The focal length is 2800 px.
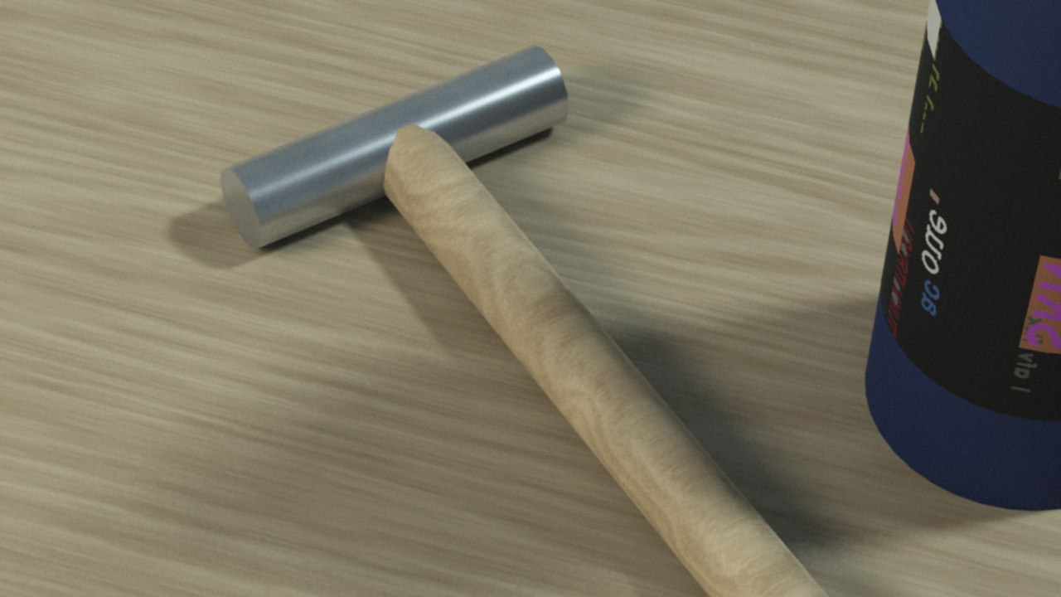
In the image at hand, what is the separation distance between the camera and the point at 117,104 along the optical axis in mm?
902

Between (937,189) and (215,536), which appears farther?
(215,536)

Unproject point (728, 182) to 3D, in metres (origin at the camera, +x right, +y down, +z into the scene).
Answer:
(0.063, -0.037, 0.886)

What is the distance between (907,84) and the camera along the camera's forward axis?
91.9 centimetres

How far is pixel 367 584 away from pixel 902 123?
0.823 feet

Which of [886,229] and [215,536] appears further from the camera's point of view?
[886,229]

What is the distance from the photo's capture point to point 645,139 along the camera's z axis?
35.36 inches

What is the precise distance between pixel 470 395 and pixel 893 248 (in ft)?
0.44

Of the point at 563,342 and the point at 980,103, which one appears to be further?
the point at 563,342

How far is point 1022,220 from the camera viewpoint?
2.357 ft

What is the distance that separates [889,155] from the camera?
0.90m

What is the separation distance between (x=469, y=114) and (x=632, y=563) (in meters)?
0.16

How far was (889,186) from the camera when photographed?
88.7cm

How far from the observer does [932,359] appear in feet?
2.54

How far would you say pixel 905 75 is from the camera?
3.024 feet

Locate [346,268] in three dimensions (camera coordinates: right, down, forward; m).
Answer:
(-0.056, -0.009, 0.857)

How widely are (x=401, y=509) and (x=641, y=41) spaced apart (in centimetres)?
21.2
